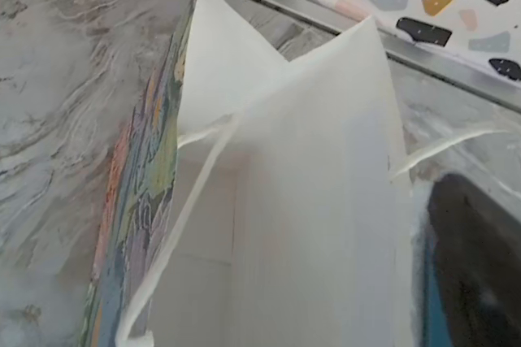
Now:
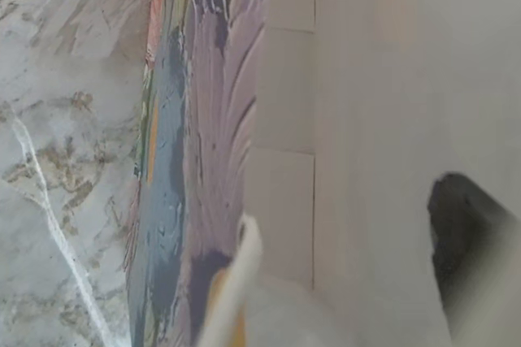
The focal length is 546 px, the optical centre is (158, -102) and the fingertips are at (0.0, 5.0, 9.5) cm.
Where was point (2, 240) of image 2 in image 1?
out of view
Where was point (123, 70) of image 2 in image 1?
[70, 287]
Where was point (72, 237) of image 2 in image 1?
out of view
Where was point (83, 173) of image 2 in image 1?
out of view
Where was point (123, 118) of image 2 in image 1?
[65, 334]
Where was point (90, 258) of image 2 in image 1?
out of view
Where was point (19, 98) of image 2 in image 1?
out of view
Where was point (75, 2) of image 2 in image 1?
[37, 219]
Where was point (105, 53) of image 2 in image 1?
[56, 269]
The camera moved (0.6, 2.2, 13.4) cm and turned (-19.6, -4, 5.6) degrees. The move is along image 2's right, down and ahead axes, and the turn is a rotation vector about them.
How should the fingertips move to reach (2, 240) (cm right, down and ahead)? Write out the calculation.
Match in image 1: out of view, so can't triangulate
Depth ~ 31.2 cm
Right of the camera ~ -8.9 cm
Down from the camera ~ 18.3 cm
Offset = (right, down, depth) - fingertips = (-8.9, 18.3, 31.2) - (0.0, 5.0, 9.5) = (-8.9, 13.3, 21.7) cm
Between the fingers? no
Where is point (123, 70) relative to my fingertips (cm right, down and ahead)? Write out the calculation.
Match in image 1: (70, 287)
Lens distortion: small, but non-square pixels can throw off triangulation
Depth ~ 34.4 cm
Right of the camera ~ -2.2 cm
Down from the camera ~ 10.1 cm
Offset = (right, down, depth) - fingertips = (-2.2, 10.1, 34.4) - (0.0, 5.0, 9.5) = (-2.2, 5.1, 24.9) cm
Between the fingers? no
